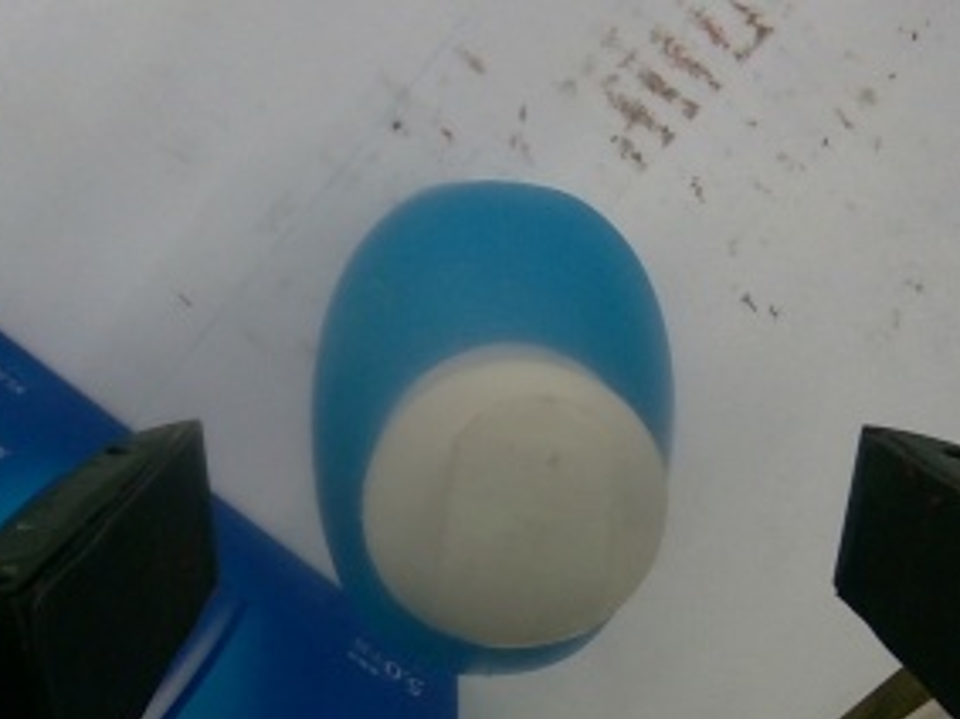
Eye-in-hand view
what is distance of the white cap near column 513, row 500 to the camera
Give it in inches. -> About 2.8 in.
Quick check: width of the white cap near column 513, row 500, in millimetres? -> About 32 mm.
